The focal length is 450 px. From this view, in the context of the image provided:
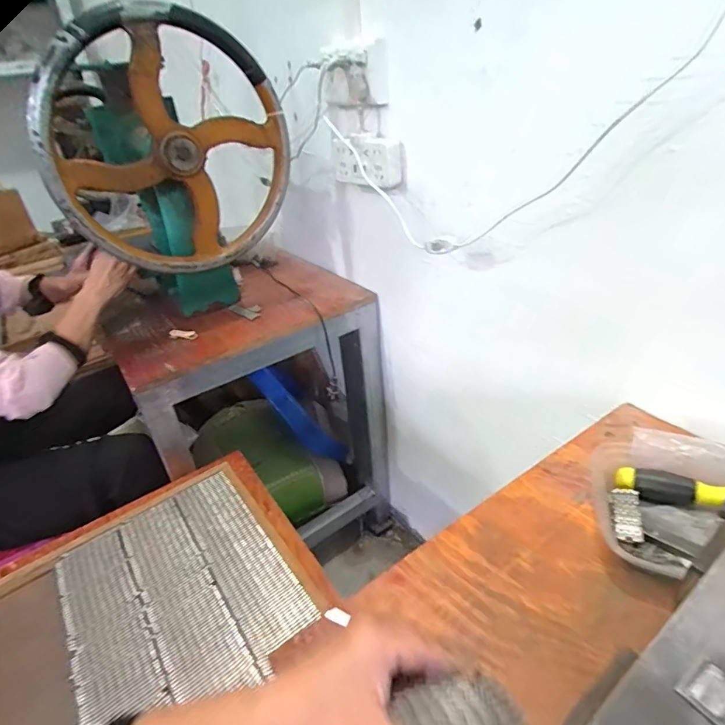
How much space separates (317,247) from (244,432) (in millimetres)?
580

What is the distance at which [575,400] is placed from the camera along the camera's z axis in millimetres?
859

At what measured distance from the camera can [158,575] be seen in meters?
0.619

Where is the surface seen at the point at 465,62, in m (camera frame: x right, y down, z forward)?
(0.136, -0.398, 0.585)

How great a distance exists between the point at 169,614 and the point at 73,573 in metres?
0.180

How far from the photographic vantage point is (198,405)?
4.883 ft

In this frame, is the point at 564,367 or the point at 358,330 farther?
the point at 358,330

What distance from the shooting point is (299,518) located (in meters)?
1.190

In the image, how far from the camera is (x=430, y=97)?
2.129 feet

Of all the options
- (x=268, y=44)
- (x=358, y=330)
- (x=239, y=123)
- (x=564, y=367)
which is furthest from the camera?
(x=268, y=44)

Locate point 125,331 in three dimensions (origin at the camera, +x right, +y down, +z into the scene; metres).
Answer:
(-0.481, -0.063, 0.894)

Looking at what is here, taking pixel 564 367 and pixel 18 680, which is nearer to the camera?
pixel 18 680

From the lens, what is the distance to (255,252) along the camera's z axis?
1188 mm

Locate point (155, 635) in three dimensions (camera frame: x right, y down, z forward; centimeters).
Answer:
(-25.3, 33.4, 54.8)

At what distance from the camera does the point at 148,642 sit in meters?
0.542

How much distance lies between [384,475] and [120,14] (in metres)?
1.093

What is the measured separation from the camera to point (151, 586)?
1.987 feet

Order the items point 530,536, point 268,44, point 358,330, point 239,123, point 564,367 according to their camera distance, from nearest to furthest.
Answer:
point 530,536 → point 239,123 → point 564,367 → point 358,330 → point 268,44

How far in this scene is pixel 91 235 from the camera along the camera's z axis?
73.5 cm

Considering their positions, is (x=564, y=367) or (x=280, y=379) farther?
(x=280, y=379)

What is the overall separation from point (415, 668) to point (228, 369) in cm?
60.6

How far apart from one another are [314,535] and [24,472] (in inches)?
26.20

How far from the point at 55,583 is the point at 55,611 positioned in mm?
54
